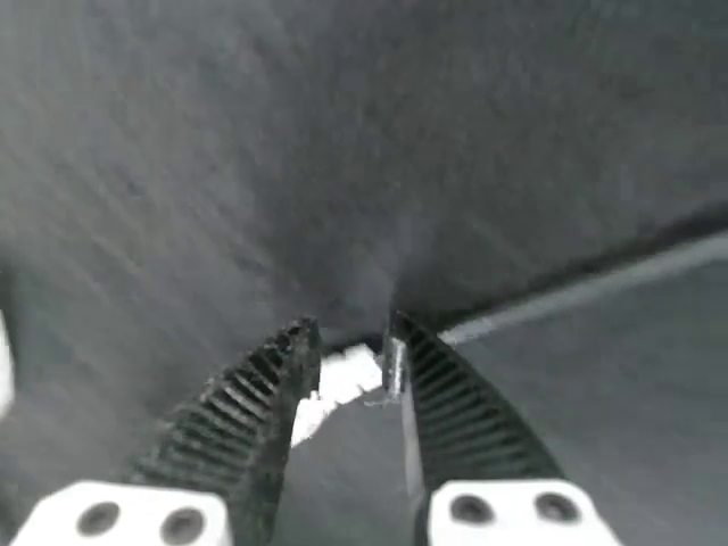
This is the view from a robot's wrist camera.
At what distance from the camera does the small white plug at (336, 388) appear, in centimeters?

12.9

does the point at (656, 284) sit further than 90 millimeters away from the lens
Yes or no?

Yes.

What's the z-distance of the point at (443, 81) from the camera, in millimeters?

98

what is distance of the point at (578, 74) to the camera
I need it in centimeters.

9.7

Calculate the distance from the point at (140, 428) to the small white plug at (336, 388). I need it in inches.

2.4

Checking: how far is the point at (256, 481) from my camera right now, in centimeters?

8.5

